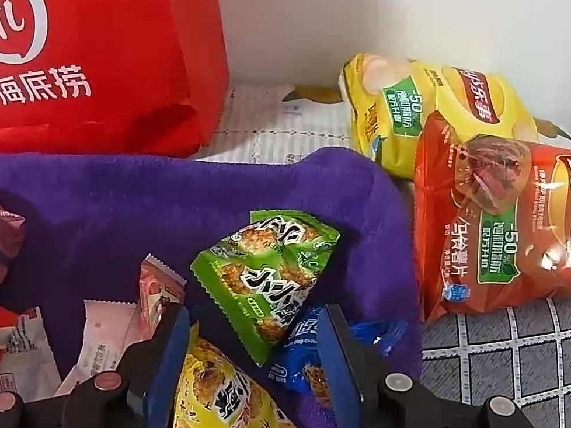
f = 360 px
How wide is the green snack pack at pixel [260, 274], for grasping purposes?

Around 0.054 meters.

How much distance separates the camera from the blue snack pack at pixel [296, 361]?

Around 0.166 meters.

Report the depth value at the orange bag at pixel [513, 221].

Around 0.167 meters.

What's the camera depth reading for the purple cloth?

Around 0.240 meters.

